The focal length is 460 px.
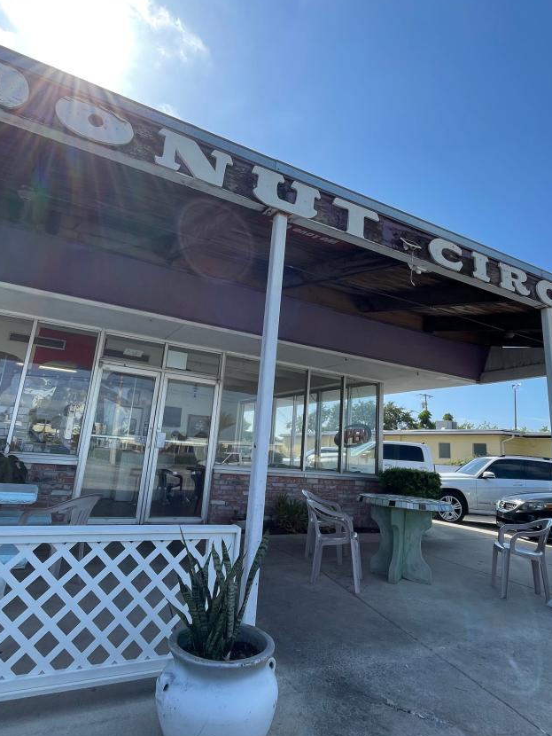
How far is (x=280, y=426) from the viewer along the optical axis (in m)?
8.24

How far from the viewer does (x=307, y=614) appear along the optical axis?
4097 millimetres

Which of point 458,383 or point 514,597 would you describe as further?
point 458,383

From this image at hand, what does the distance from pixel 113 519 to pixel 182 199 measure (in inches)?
176

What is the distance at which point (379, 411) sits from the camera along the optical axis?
8.77m

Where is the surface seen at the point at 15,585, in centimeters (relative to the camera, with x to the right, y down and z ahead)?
(-138, 114, 255)

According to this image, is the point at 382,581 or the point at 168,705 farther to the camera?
the point at 382,581

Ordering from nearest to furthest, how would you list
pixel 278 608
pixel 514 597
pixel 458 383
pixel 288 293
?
pixel 278 608, pixel 514 597, pixel 288 293, pixel 458 383

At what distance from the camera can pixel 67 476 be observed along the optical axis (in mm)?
6101

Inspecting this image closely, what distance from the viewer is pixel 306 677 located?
308cm

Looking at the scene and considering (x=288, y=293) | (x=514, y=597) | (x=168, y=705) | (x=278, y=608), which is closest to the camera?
(x=168, y=705)

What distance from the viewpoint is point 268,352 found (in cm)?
320

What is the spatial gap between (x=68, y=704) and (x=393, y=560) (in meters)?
3.59

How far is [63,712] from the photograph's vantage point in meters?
2.61

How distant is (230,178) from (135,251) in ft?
8.59

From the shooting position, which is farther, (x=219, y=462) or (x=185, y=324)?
(x=219, y=462)

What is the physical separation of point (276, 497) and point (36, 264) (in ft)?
16.5

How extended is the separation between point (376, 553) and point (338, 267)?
3.71 m

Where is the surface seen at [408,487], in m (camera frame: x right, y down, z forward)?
(2.16, 1.89, 7.61)

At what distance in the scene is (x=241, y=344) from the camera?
6.65 m

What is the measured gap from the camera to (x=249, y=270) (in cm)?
562

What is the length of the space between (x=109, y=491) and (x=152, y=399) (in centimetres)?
136

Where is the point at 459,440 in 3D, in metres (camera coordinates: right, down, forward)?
(8.81, 3.33, 22.30)
